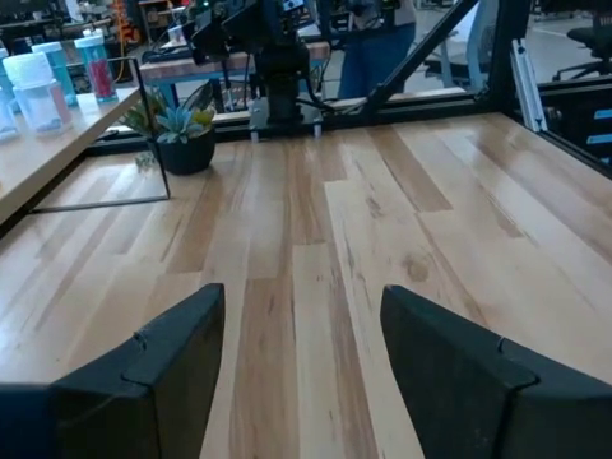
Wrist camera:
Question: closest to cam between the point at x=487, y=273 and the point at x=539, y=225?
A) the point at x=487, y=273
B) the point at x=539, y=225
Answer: A) the point at x=487, y=273

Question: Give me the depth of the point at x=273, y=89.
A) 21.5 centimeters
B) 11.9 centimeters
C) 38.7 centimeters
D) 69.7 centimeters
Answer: D) 69.7 centimeters

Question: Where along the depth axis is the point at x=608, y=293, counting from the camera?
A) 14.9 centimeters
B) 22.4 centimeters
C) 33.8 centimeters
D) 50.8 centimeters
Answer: C) 33.8 centimeters

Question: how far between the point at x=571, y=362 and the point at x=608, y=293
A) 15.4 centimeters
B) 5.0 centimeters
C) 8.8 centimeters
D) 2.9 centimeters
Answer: C) 8.8 centimeters

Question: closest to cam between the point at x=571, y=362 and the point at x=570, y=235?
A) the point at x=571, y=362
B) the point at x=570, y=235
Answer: A) the point at x=571, y=362

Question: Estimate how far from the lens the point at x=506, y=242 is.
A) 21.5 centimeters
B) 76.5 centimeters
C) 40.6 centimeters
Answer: C) 40.6 centimeters

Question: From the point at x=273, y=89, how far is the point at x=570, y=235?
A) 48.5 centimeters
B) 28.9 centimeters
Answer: A) 48.5 centimeters

